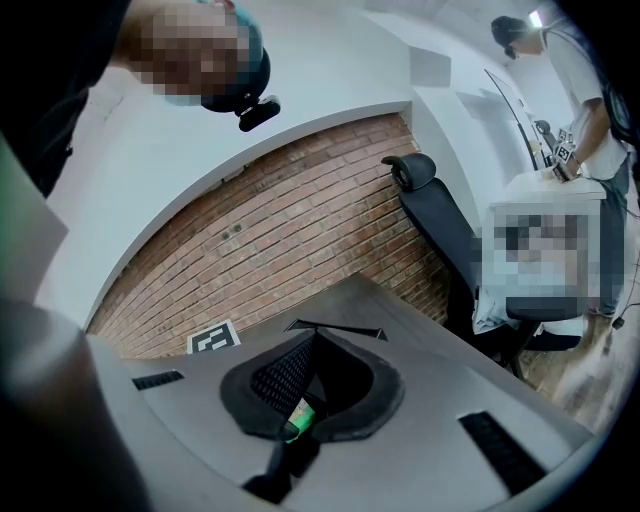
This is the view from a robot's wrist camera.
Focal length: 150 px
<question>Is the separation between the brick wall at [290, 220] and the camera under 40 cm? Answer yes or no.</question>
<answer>No.</answer>
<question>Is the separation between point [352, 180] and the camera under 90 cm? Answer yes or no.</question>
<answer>Yes.</answer>
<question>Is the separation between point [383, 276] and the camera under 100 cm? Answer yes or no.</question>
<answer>Yes.</answer>
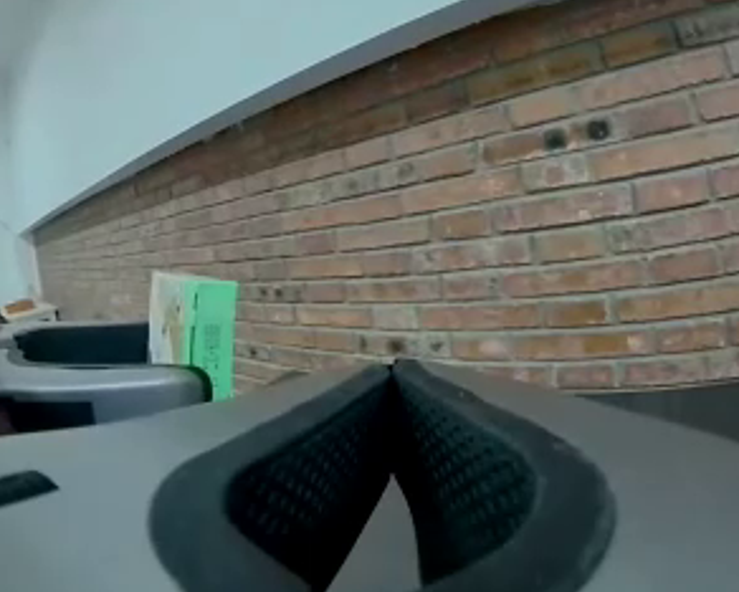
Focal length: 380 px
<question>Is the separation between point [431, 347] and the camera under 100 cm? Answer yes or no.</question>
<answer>Yes.</answer>
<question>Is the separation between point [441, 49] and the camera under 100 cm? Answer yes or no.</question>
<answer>Yes.</answer>
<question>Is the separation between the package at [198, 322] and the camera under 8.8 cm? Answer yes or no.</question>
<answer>No.</answer>
